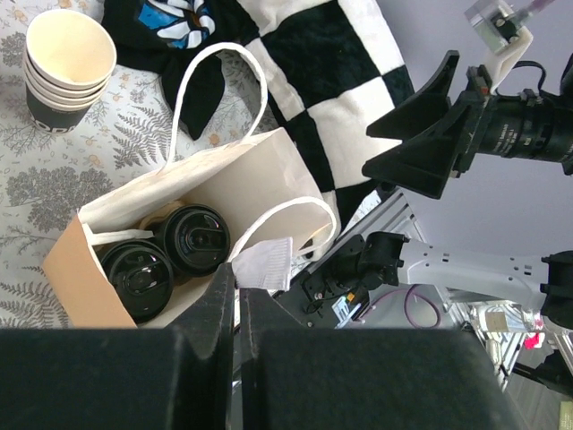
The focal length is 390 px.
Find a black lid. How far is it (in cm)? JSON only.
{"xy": [136, 266], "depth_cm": 39.5}
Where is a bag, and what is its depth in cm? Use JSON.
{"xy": [247, 178], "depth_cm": 44.4}
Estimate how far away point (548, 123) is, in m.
0.341
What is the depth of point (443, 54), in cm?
74.1
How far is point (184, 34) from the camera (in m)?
0.631
